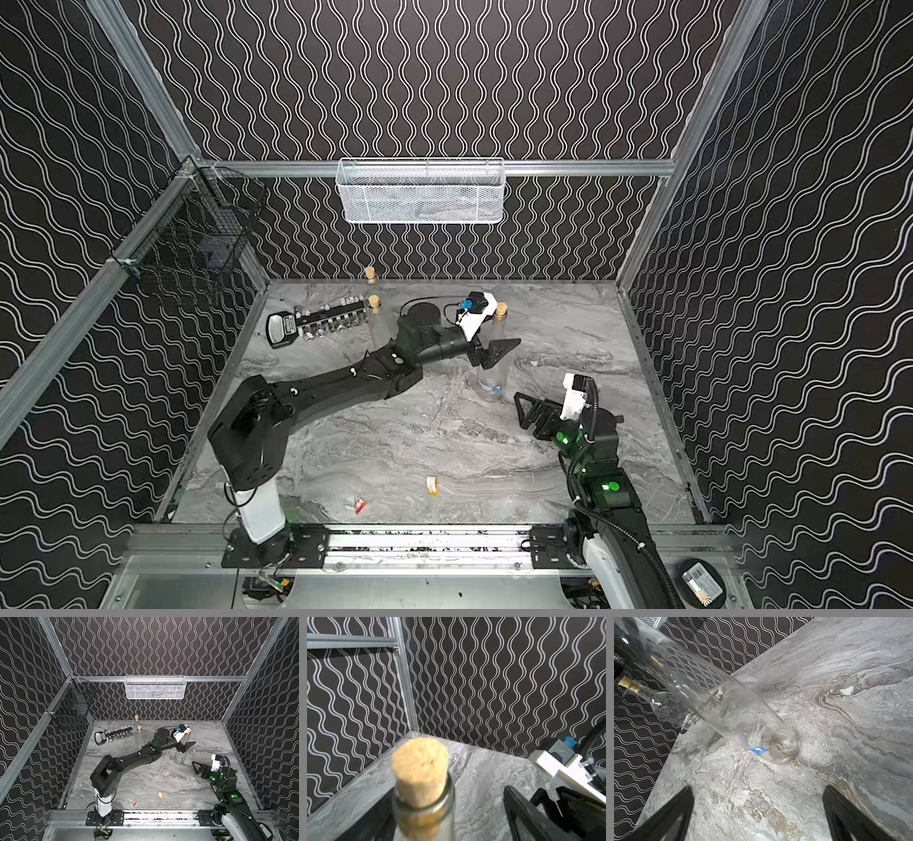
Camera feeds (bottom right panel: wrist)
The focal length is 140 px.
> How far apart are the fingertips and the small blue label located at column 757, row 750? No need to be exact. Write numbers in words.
One hundred seven millimetres.
